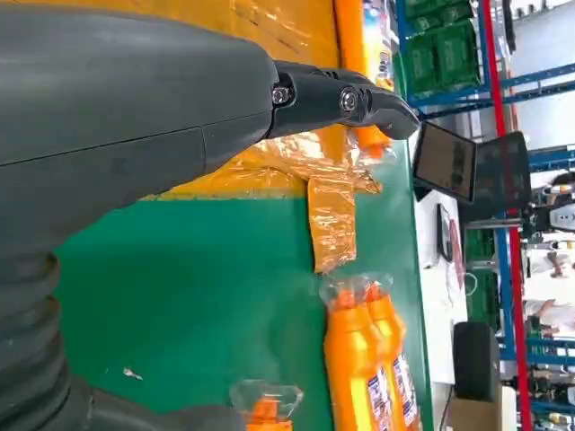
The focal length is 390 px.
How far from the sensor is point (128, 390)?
0.889ft

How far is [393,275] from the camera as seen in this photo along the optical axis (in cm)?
69.2

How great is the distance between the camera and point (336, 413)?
17.31 inches

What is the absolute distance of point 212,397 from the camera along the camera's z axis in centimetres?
32.9
